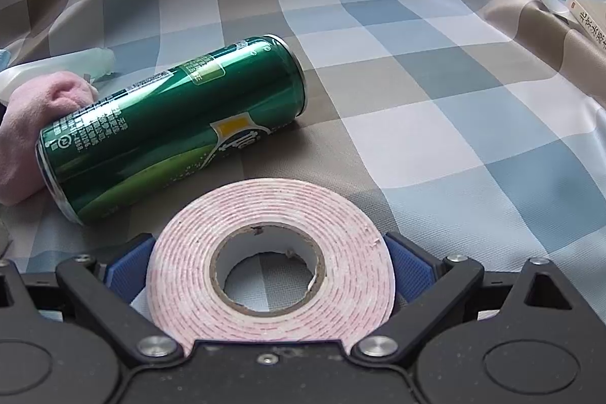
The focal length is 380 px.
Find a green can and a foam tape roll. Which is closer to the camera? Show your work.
Green can: pixel (148, 135), depth: about 16.8 cm
Foam tape roll: pixel (235, 222), depth: about 14.0 cm
Compare the depths: 14.0 < 16.8
Closer: foam tape roll
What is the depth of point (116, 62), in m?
0.329
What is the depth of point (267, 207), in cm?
14.6
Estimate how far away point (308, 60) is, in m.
0.280
